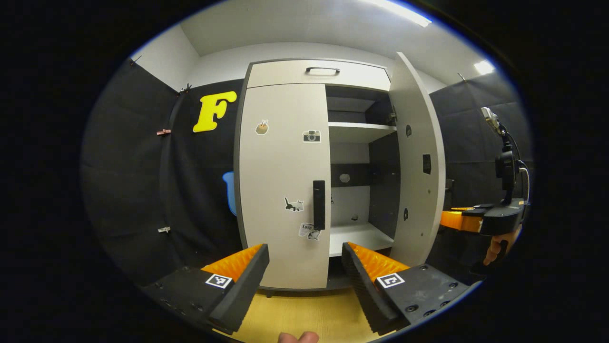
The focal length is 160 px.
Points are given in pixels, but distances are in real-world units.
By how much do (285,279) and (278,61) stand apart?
0.89m

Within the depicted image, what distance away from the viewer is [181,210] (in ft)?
2.32

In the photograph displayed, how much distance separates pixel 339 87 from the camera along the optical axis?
43.3cm

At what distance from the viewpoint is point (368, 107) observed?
581 mm

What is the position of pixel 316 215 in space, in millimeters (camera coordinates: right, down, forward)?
(35, 116, 372)

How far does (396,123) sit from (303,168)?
1.131 feet

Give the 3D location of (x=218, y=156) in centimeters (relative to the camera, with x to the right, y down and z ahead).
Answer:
(-47.3, -11.3, 76.4)

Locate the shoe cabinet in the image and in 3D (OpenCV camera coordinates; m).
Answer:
(285, 76), at (-0.056, -0.371, 0.407)

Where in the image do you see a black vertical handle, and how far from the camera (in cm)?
[319, 205], 37.2 cm

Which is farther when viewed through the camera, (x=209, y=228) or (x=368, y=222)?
(x=209, y=228)

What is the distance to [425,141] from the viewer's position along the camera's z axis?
0.897 feet

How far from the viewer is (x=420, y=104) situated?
0.26m

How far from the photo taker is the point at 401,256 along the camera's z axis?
13.25 inches

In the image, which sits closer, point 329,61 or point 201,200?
point 329,61

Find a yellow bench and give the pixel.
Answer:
(304, 312)

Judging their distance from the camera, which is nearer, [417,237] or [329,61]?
[417,237]

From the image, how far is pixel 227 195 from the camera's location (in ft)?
2.51

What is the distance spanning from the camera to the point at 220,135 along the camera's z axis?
2.518ft

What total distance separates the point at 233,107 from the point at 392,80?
0.85 metres

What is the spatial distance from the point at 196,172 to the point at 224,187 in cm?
21.7
